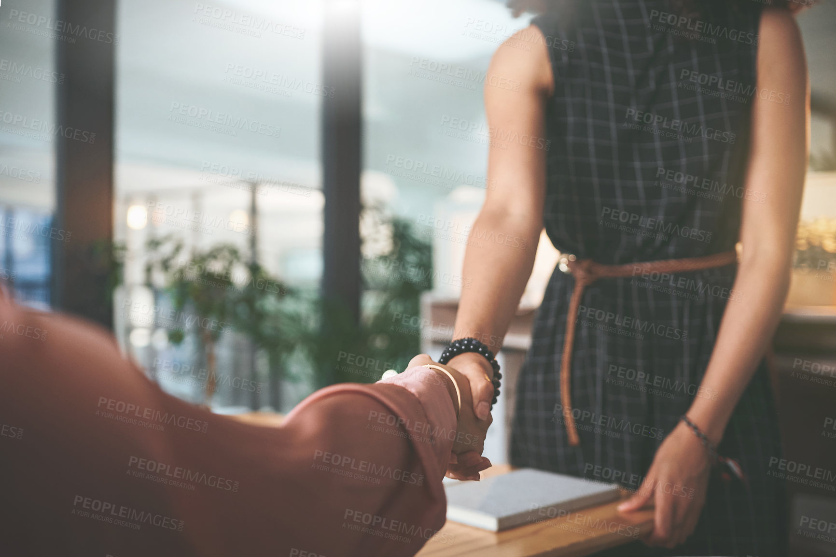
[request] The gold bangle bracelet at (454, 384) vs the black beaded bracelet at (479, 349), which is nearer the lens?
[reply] the gold bangle bracelet
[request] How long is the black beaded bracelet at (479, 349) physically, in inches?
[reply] 3.0in
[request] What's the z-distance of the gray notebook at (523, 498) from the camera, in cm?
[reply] 110.7cm
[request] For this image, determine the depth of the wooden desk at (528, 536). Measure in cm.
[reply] 102.2cm
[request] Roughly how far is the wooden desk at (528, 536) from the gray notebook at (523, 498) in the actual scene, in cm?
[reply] 8.8cm
